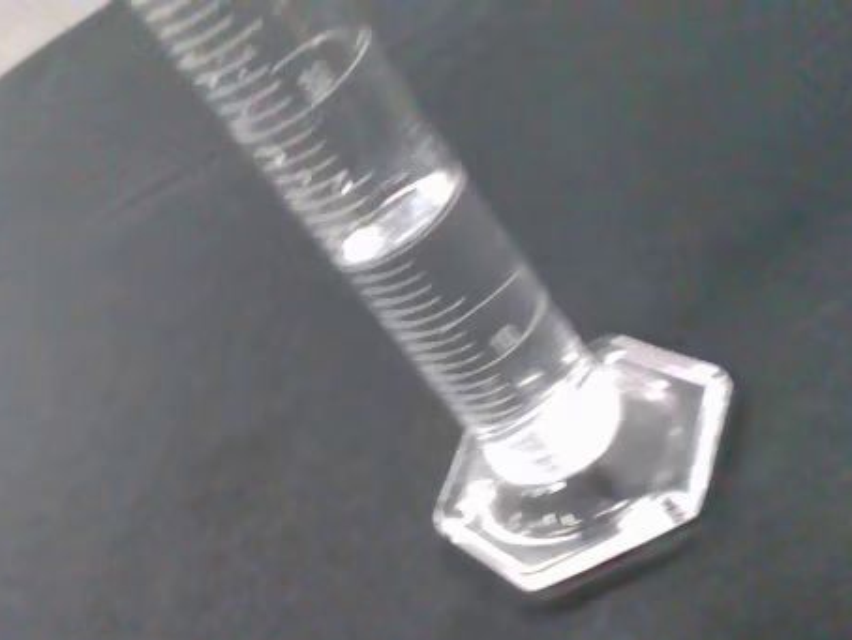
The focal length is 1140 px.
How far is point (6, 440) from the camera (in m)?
0.42
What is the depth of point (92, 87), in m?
0.67
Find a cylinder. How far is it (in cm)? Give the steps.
Position in the image: (301, 83)
Endpoints: (329, 256), (454, 157)
Apparent span = √((454 - 329)² + (256 - 157)²) = 159 px
True span ≈ 2.6 cm
Distance = focal length · true span / apparent span = 1140 · 2.6 / 159 = 18.6 cm
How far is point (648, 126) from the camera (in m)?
0.30
